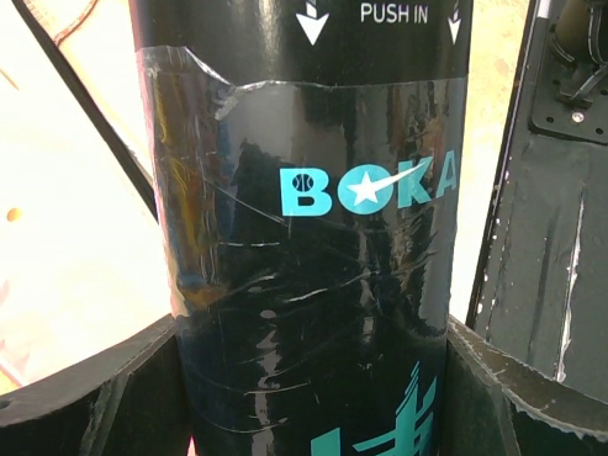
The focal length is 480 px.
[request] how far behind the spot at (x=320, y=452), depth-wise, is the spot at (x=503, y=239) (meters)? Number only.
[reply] 0.264
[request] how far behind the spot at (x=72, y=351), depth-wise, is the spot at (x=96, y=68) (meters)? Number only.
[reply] 0.125
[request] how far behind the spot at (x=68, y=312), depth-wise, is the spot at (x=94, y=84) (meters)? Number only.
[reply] 0.103
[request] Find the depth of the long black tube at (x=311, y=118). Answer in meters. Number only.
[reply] 0.075
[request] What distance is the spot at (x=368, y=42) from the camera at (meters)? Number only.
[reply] 0.073
